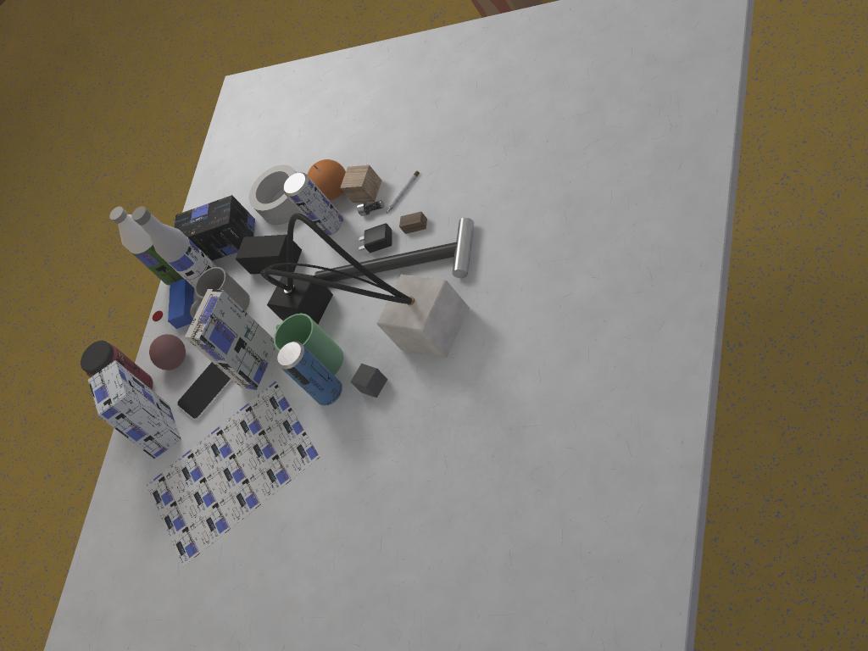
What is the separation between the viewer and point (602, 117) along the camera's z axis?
2.675m

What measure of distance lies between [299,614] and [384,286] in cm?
53.5

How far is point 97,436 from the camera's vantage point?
4133mm

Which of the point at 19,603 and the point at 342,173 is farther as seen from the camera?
the point at 19,603

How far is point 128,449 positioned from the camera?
9.163 ft

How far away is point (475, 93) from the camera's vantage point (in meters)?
2.864

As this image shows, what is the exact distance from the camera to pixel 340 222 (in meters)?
2.833

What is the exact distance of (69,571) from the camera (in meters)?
2.697

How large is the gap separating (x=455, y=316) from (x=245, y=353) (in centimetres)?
39.7

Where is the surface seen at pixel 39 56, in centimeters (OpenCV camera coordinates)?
(-137.0, -93.5, 531.9)

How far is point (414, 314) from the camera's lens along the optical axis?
8.227ft

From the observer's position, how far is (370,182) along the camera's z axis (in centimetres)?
282.6

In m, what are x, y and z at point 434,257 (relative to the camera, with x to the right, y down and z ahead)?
(0.001, -0.119, 2.661)

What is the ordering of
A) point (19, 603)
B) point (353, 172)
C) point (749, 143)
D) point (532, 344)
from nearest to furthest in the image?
1. point (532, 344)
2. point (353, 172)
3. point (749, 143)
4. point (19, 603)

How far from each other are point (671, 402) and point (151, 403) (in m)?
0.956

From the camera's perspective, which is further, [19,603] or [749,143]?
[19,603]

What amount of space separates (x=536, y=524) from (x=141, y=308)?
2.295 m
